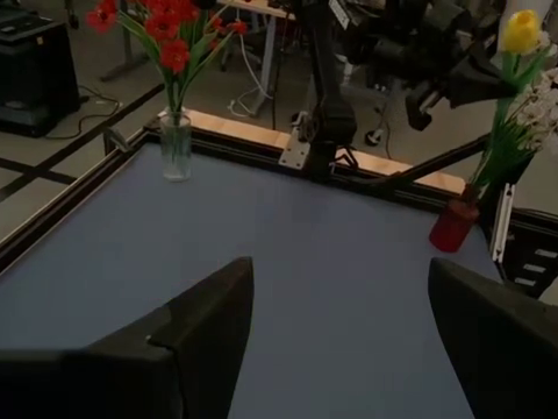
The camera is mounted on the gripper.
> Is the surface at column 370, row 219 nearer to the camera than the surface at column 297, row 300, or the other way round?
The surface at column 297, row 300.
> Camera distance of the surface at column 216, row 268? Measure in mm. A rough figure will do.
566 millimetres.
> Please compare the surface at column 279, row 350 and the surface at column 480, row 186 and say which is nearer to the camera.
The surface at column 279, row 350.
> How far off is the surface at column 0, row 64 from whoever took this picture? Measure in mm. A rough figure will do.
2087 millimetres.
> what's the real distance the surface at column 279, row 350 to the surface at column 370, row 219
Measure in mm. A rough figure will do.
339 millimetres.
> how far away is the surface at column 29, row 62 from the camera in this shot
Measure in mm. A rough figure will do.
2107 millimetres.
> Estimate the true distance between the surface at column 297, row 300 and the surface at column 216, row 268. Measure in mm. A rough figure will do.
128 millimetres.
